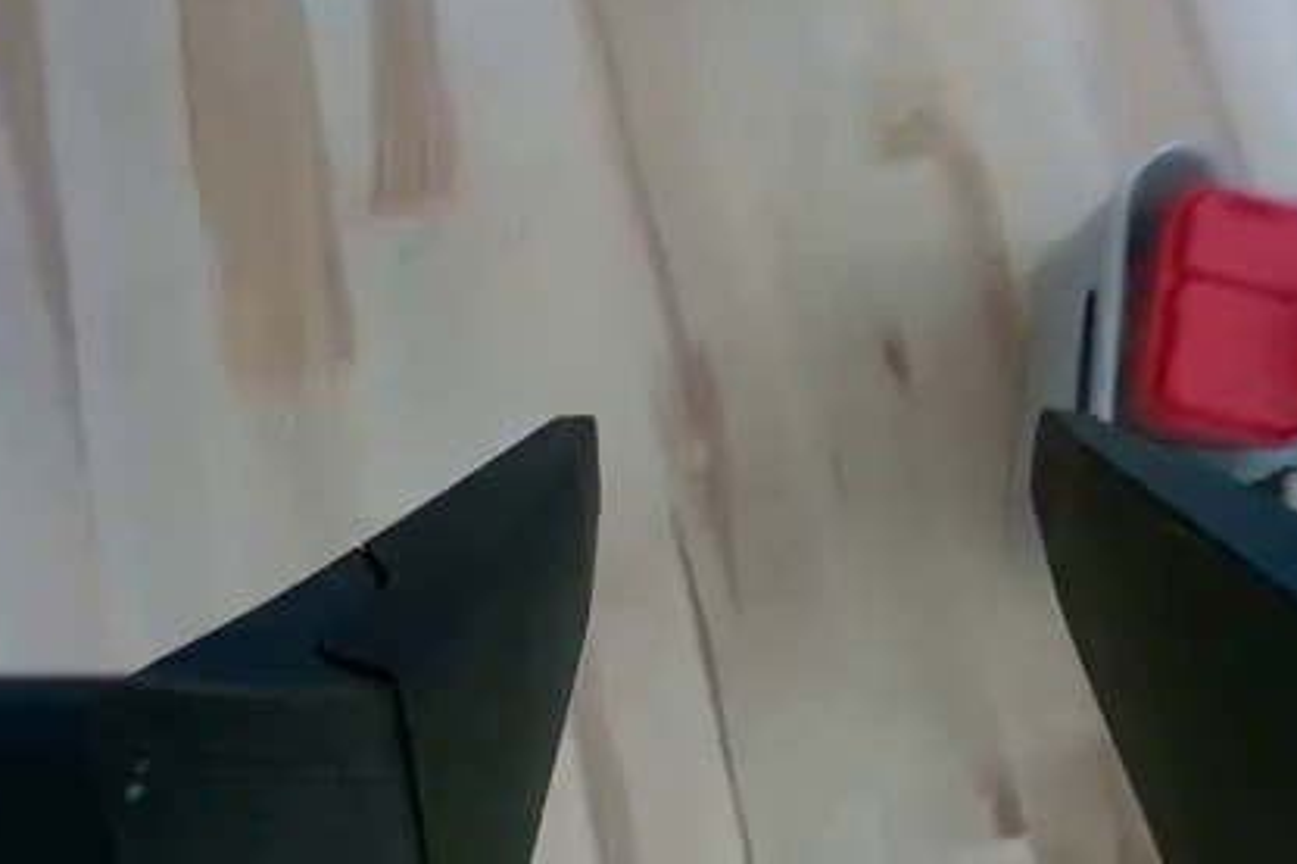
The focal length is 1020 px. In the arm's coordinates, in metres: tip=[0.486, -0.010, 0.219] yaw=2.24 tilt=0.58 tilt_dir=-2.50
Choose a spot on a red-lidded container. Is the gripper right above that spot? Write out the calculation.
Red-lidded container: pixel (1236, 272)
Going straight down, the gripper lands at: (763, 508)
Error right in the picture ≈ 0.122 m
Error up in the picture ≈ 0.059 m
Picture right, in the arm's axes = (cos(yaw), sin(yaw)) = (cos(2.24), sin(2.24)) = (-0.620, 0.784)
Picture up, in the arm's axes = (-sin(yaw), cos(yaw)) = (-0.784, -0.620)
Move = error right × picture right + error up × picture up = 0.122 × (-0.620, 0.784) + 0.059 × (-0.784, -0.620) = (-0.122, 0.059) m
New position = tip + move = (0.486, -0.010) + (-0.122, 0.059) = (0.364, 0.049) m
Length of the move = √((-0.122)² + 0.059²) = 0.136 m
Lined up (within 0.02 m)? 0.136 ≥ 0.02, so no
